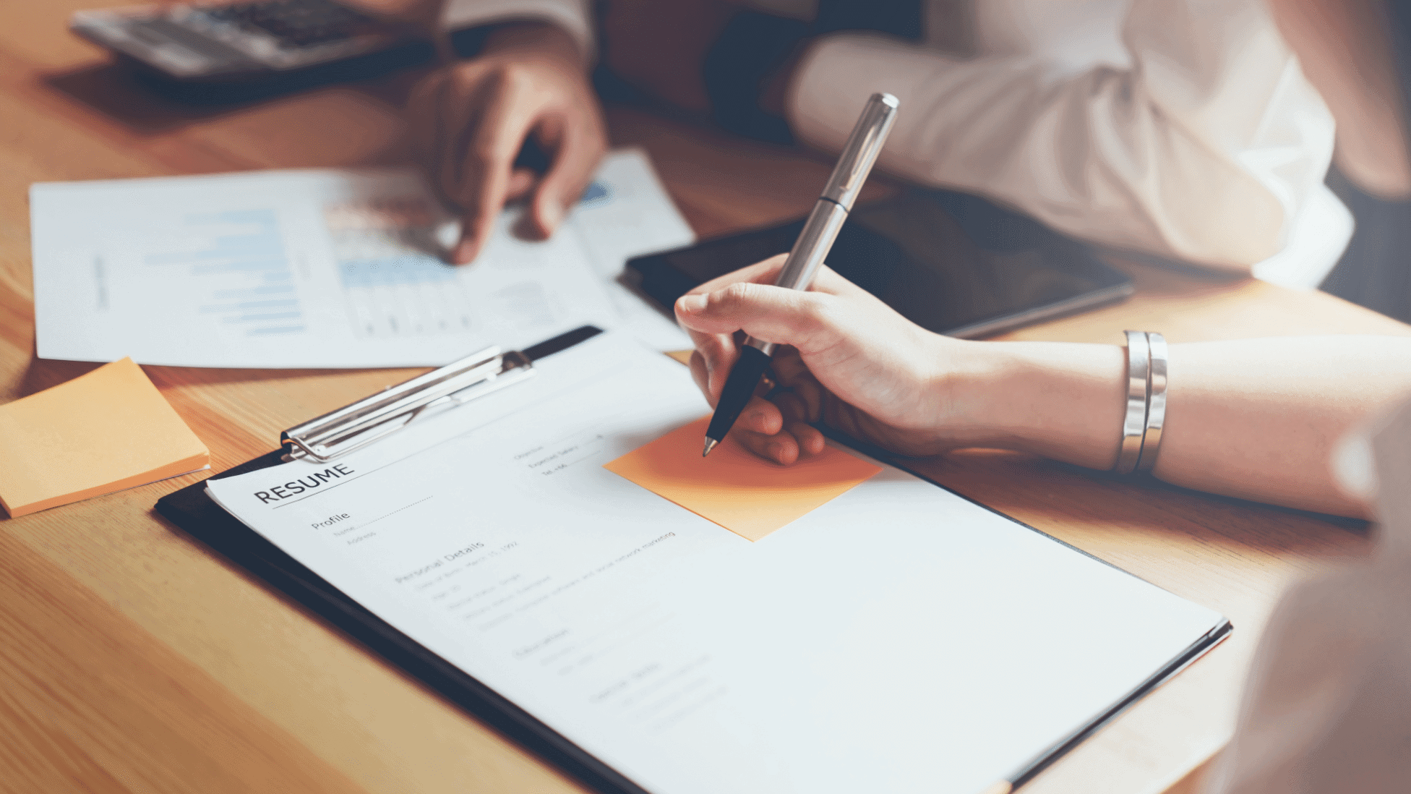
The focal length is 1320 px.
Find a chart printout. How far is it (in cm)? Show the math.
Position in the image: (330, 270)
Opposite edges: (37, 275), (686, 242)
Size in pixels = sqrt((686 - 37)**2 + (275 - 242)**2) = 650 px
Actual size ~ 30.5 cm
Distance = focal length * actual size / size in pixels = 1320 * 30.5 / 650 = 61.9 cm
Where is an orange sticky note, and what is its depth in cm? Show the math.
Position in the image: (738, 479)
Opposite edges: (606, 465), (880, 471)
Size in pixels = sqrt((880 - 606)**2 + (471 - 465)**2) = 274 px
Actual size ~ 10.0 cm
Distance = focal length * actual size / size in pixels = 1320 * 10.0 / 274 = 48.2 cm
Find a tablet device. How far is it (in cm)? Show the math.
Position in the image: (919, 262)
Opposite edges: (631, 262), (1130, 283)
Size in pixels = sqrt((1130 - 631)**2 + (283 - 262)**2) = 499 px
Actual size ~ 23.6 cm
Distance = focal length * actual size / size in pixels = 1320 * 23.6 / 499 = 62.4 cm
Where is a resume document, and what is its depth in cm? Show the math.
Position in the image: (710, 602)
Opposite edges: (209, 482), (1133, 687)
Size in pixels = sqrt((1133 - 209)**2 + (687 - 482)**2) = 946 px
Actual size ~ 30.1 cm
Distance = focal length * actual size / size in pixels = 1320 * 30.1 / 946 = 42.0 cm
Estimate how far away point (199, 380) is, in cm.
54.2
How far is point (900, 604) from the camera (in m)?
0.421
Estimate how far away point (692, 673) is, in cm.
39.5
